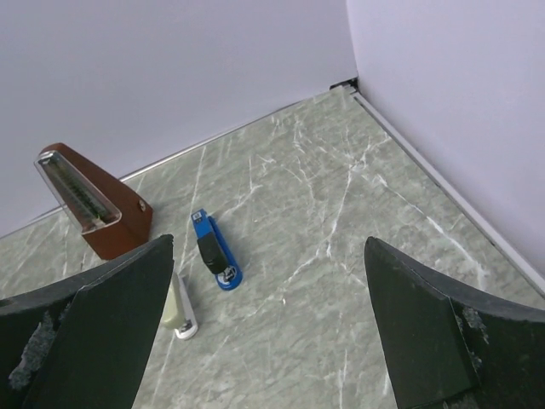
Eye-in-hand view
Identify the one closer to the camera: the point at (x=47, y=296) or the point at (x=216, y=134). point at (x=47, y=296)
what depth is the point at (x=152, y=199) at
In centimetres, please. 67.2
Next: the point at (x=246, y=315) or the point at (x=106, y=160), which is closer to the camera? point at (x=246, y=315)
Need to know if the point at (x=341, y=137) is further from the camera than the point at (x=412, y=72). Yep.
What's the spatial distance between the point at (x=152, y=199) and the point at (x=246, y=315)? In centimetres, please. 35.0
If you measured straight from the point at (x=412, y=72) to the point at (x=106, y=160) with a ruler, what would you get? In centimetres, please. 64.6
The point at (x=341, y=137) and the point at (x=216, y=134): distance? In centimetres, please. 29.8
